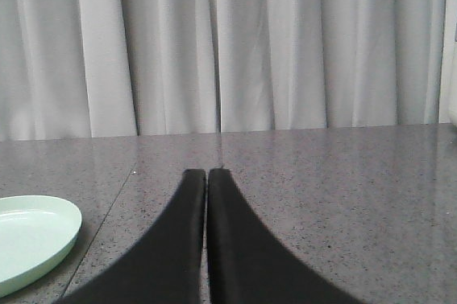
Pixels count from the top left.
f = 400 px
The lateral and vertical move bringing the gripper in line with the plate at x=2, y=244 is 8 inches to the left and 9 inches down.
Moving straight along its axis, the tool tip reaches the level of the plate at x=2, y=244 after 10 inches.
